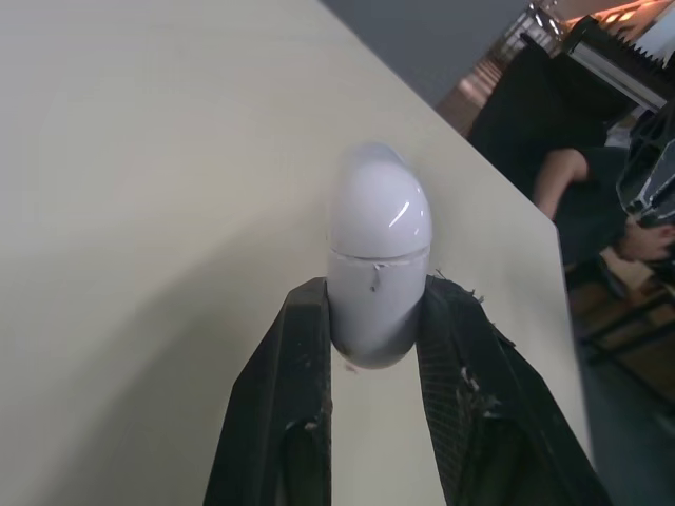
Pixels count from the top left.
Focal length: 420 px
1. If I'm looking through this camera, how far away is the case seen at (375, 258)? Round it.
7 centimeters.
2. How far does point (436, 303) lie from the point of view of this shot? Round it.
8 centimeters.
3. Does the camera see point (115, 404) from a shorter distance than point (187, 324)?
Yep.
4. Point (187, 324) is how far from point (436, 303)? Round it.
10 centimeters.
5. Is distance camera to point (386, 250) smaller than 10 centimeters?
Yep.
